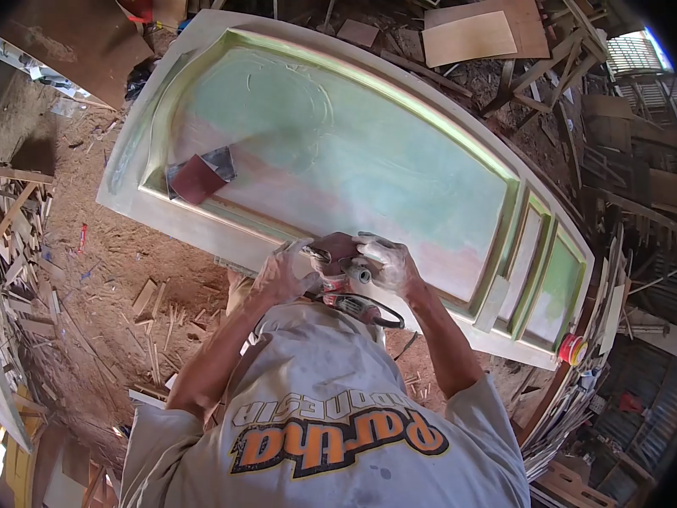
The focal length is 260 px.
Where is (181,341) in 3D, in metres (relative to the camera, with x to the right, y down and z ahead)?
(-0.967, 0.535, 1.331)

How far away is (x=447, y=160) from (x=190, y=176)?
2.433 ft

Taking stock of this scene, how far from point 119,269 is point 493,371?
3.040 metres

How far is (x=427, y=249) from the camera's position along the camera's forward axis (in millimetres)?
766

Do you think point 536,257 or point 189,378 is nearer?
point 189,378

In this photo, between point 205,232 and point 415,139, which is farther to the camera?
point 415,139

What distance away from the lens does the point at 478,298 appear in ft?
2.729

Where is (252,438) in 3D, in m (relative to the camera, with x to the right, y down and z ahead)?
(-0.082, 0.181, 0.199)

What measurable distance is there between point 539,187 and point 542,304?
1.836 feet

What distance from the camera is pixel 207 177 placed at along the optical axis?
1.776ft

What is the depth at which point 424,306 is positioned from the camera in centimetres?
46.4

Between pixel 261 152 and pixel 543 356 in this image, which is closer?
pixel 261 152

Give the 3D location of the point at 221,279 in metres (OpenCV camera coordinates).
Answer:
(-0.659, 0.140, 1.363)

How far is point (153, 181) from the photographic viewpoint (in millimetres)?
568

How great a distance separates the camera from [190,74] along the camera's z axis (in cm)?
54.2

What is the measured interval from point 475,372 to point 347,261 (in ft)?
1.103

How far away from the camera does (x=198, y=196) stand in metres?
0.562

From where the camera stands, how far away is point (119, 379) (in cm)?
122.2

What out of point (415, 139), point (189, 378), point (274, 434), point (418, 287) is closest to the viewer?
point (274, 434)

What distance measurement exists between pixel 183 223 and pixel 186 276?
86.8 centimetres

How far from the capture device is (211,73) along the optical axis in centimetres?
55.4

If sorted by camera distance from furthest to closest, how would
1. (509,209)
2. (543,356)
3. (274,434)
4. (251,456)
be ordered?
(543,356), (509,209), (274,434), (251,456)

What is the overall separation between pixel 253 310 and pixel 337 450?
0.294 m
